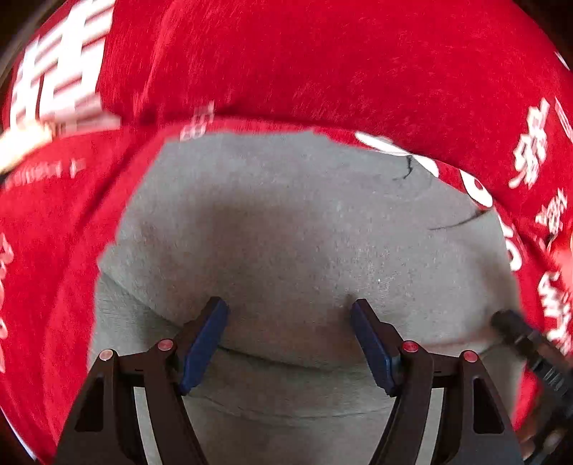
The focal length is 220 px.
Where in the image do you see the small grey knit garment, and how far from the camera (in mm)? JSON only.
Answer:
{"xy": [286, 222], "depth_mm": 154}

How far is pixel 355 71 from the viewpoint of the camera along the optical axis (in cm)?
17.8

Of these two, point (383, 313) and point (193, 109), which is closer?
point (383, 313)

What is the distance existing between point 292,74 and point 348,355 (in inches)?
10.32

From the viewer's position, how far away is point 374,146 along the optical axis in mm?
258

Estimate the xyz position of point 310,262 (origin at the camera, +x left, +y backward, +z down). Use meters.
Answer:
(-0.014, -0.139, 0.012)

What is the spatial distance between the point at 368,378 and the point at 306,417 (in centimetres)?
4.2

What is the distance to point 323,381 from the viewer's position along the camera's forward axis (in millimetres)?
103

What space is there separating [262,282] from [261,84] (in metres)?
0.218

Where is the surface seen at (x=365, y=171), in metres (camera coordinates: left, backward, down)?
(-0.082, -0.214, -0.075)

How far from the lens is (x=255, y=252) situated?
0.137m

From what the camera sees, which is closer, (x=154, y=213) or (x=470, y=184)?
(x=154, y=213)

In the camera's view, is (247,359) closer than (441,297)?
Yes

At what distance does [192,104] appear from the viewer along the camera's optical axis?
225mm

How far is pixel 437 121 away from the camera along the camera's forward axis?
0.205 metres

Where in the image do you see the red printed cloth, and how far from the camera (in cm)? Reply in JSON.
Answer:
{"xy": [322, 64], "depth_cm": 17.6}

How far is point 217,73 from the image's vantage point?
188 millimetres

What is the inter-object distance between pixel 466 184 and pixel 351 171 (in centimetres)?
22.7

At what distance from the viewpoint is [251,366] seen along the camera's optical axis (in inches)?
4.04
